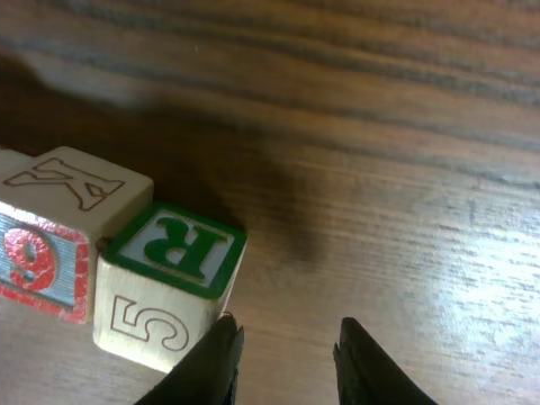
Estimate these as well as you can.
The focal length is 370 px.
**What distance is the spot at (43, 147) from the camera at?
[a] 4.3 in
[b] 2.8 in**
a

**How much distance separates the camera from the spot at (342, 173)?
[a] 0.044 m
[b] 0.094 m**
b

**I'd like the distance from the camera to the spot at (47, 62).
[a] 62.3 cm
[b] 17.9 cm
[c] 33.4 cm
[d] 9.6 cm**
d

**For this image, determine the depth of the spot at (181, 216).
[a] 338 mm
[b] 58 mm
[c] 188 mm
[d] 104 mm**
d

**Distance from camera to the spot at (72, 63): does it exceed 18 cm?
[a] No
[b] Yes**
a

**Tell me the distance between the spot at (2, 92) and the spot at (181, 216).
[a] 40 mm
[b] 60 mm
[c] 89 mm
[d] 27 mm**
b

